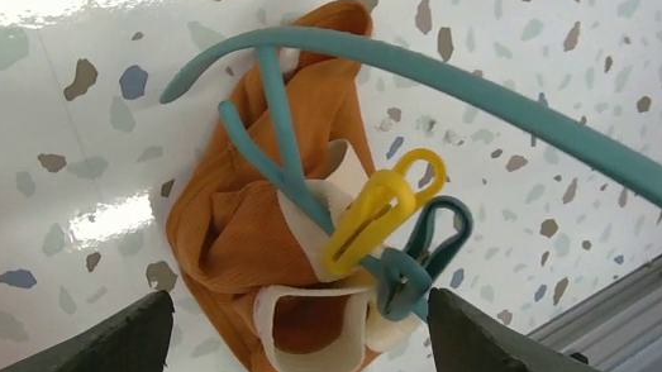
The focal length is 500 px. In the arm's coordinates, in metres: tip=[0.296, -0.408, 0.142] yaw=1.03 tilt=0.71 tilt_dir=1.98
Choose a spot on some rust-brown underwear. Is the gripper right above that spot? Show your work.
Rust-brown underwear: at (232, 237)
Spot straight below the gripper: (219, 220)
Gap right in the image ≈ 0.004 m
Gap up in the image ≈ -0.006 m
Image right, in the arm's axes = (cos(yaw), sin(yaw)) = (cos(1.03), sin(1.03)) = (0.515, 0.857)
Image up, in the arm's axes = (-sin(yaw), cos(yaw)) = (-0.857, 0.515)
Move = gap right · image right + gap up · image up = 0.004 · (0.515, 0.857) + (-0.006) · (-0.857, 0.515) = (0.007, 0.000) m
Goal = tip + move = (0.296, -0.408) + (0.007, 0.000) = (0.303, -0.408) m
Length of the move = √(0.007² + 0.000²) = 0.007 m
Lined up (within 0.02 m)? 0.007 < 0.02, so yes
